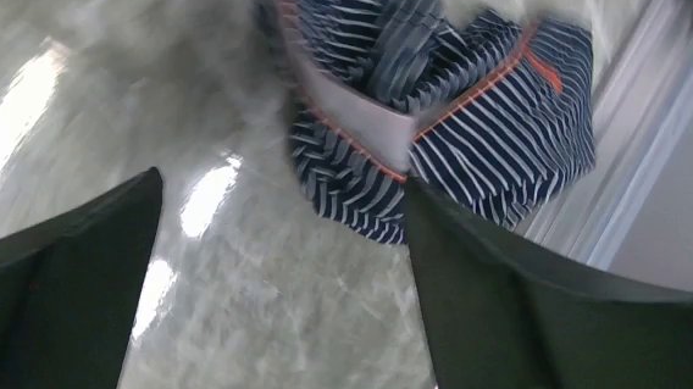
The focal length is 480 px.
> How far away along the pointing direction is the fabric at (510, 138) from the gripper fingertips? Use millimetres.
around 68 millimetres
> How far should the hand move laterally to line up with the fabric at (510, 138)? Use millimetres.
110 millimetres right
